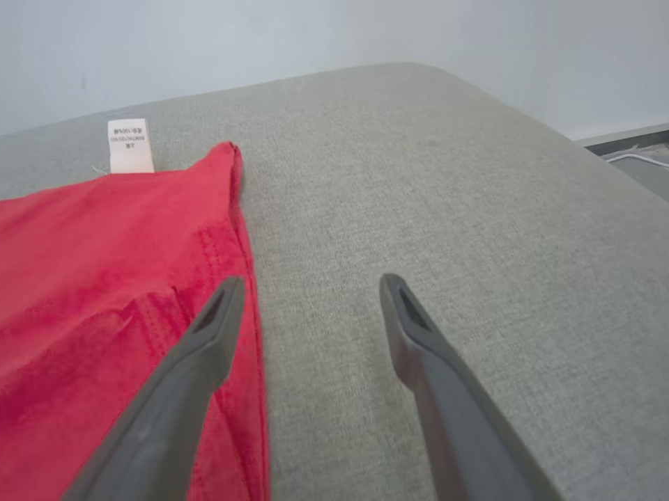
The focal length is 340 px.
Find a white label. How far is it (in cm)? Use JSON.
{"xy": [127, 131], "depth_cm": 20.2}
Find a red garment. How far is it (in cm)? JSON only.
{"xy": [47, 287], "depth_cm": 15.6}
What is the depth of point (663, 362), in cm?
13.1
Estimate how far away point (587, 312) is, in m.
0.147
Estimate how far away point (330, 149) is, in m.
0.241
